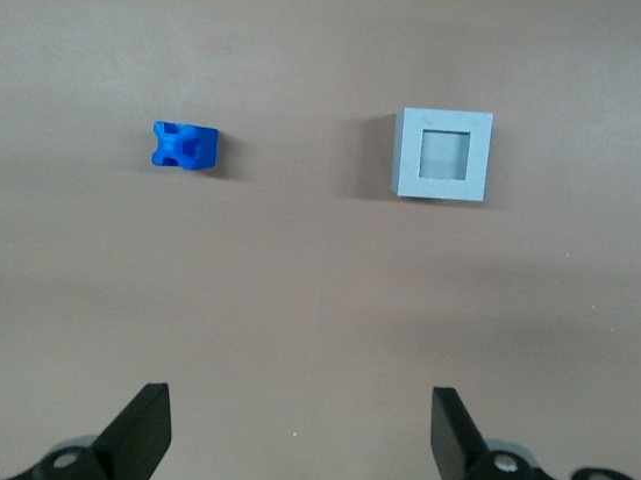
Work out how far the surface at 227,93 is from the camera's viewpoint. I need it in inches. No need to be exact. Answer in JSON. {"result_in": 21}
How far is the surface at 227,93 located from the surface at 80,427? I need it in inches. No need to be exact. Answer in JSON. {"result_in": 19}
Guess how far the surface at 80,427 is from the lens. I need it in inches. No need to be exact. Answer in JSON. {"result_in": 25}
